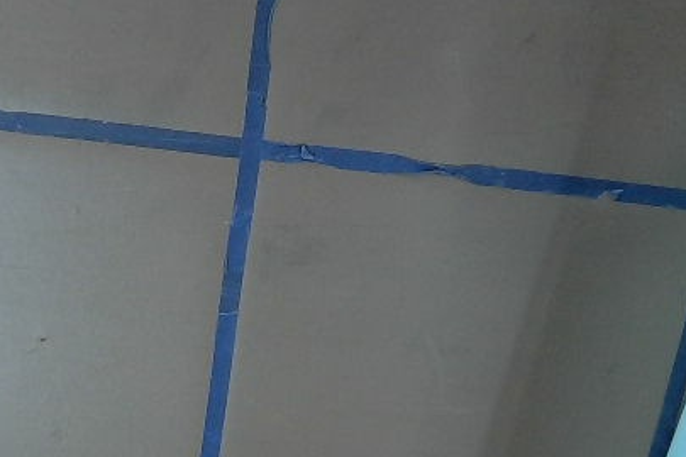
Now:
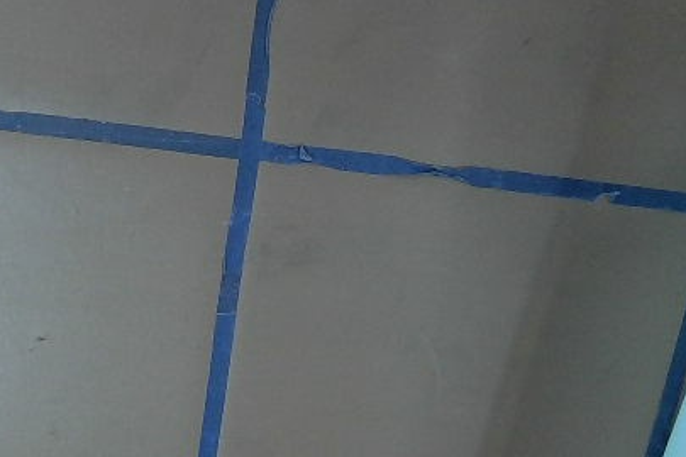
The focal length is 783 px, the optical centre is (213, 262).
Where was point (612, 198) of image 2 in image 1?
[615, 196]
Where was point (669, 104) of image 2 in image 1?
[672, 100]
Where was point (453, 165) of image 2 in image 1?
[455, 163]
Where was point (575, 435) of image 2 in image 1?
[578, 434]
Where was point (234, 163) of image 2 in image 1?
[235, 162]
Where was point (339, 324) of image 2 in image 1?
[341, 323]
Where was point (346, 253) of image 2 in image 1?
[348, 251]
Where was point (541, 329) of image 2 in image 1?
[544, 327]
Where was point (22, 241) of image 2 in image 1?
[23, 241]
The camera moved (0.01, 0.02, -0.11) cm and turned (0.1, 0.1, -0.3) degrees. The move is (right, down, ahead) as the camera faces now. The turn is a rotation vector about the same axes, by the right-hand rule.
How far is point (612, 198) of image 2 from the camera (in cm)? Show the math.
Match in image 1: (615, 196)
Lens distortion: small
With the camera's turn undone = (615, 196) rotated by (-0.1, -0.1, 0.3) degrees = (614, 200)
Shift in x = 614 − 612 = 2 px, too small to triangulate
Estimated depth ≈ 38.8 cm
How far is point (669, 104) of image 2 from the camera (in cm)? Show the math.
Match in image 1: (672, 100)
Lens distortion: small
With the camera's turn undone = (672, 100) rotated by (-0.1, -0.1, 0.3) degrees = (671, 104)
Shift in x = 671 − 669 = 2 px, too small to triangulate
Estimated depth ≈ 37.7 cm
